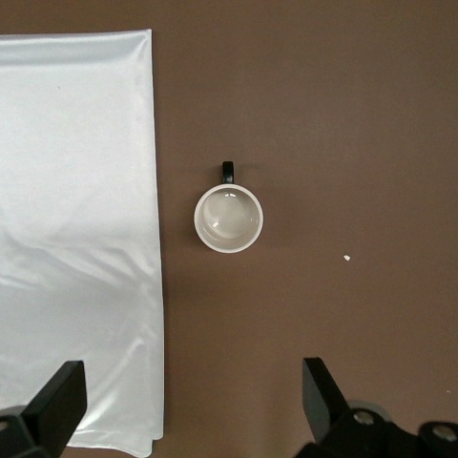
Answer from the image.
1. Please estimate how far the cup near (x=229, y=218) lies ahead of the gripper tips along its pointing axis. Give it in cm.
43.5 cm.
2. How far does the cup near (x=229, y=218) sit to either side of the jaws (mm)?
Right by 30 mm.
